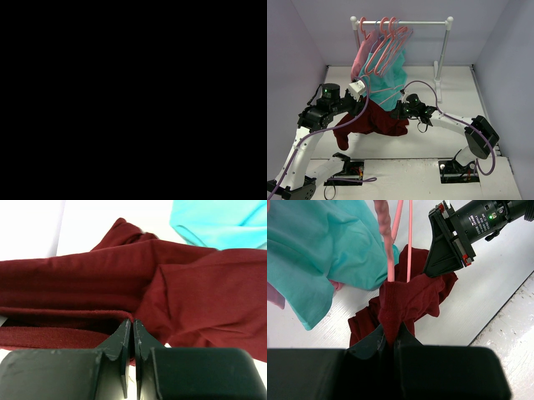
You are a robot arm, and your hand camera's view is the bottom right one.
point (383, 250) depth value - 45.4 centimetres.
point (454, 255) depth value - 26.2 centimetres.
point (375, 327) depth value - 40.4 centimetres.
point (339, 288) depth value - 45.5 centimetres.
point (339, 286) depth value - 44.9 centimetres.
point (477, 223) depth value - 22.3 centimetres.
